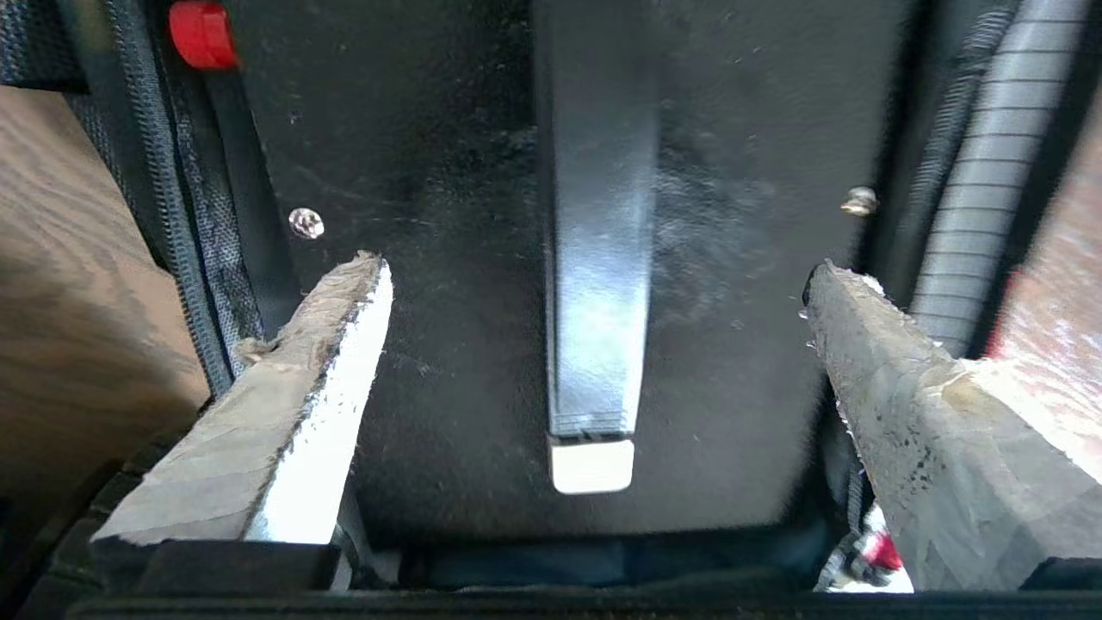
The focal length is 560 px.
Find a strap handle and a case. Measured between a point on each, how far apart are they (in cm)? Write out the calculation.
Strap handle: pixel (595, 259), depth: about 13.7 cm
Case: pixel (447, 130), depth: about 13.8 cm
Difference across the image: about 4.9 cm
Depth difference = 13.8 - 13.7 = 0.1 cm
Distance = sqrt(difference across the image^2 + depth difference^2) = sqrt(4.9^2 + 0.1^2) = 4.9 cm
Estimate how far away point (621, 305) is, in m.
0.14
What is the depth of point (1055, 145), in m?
0.14
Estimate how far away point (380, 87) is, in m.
0.13
